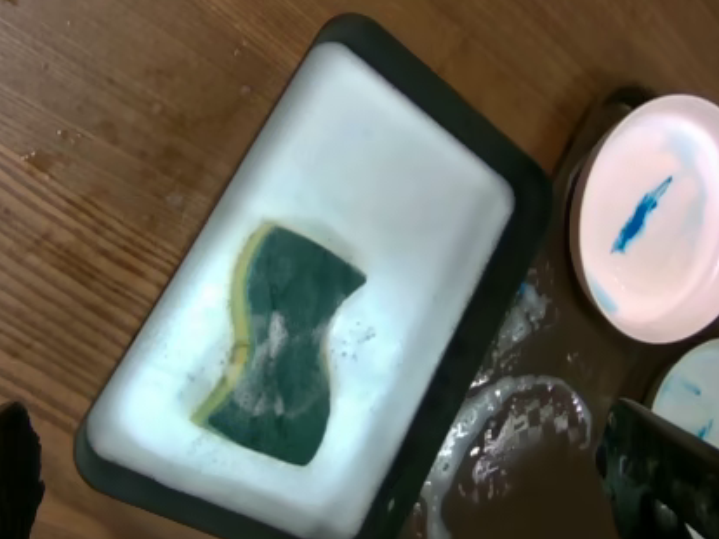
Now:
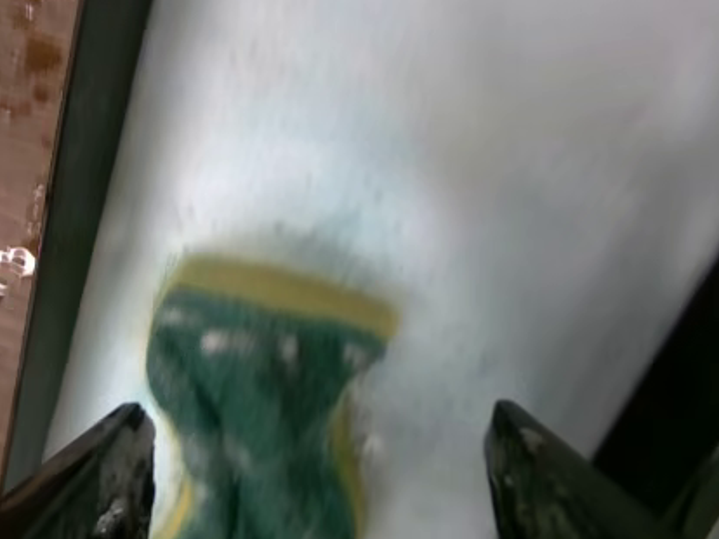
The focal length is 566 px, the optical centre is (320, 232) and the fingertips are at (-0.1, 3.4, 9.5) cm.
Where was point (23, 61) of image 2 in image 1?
[161, 153]
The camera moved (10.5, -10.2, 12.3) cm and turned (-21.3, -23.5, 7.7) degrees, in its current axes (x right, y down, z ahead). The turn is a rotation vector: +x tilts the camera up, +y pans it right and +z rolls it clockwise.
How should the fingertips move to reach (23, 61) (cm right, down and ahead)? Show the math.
Same point in image 1: (161, 153)
Lens distortion: small
With the camera's turn undone = (161, 153) rotated by (21.3, 23.5, -7.7) degrees = (369, -71)
Shift in x = 369 - 23 = 346 px
Pixels from centre = 369 - 320 = 49 px
Depth = (focal length * move right - pixels from centre * move ahead) / shift = (566 * 10.5 - 49 * 12.3) / 346 = (5943 - 602.7) / 346 = 5340.3 / 346 = 15.4 cm
Right of the camera = (x - centre x) * depth / focal length = (23 - 320) * 15.4 / 566 = -8.1 cm
Down from the camera = (y - centre y) * depth / focal length = (61 - 232) * 15.4 / 566 = -4.7 cm
Offset = (right, down, depth) - fingertips = (-8.1, -4.7, 15.4) - (-0.1, 3.4, 9.5) = (-8.0, -8.1, 5.9) cm
If I closed now, would that point be between the fingertips? no
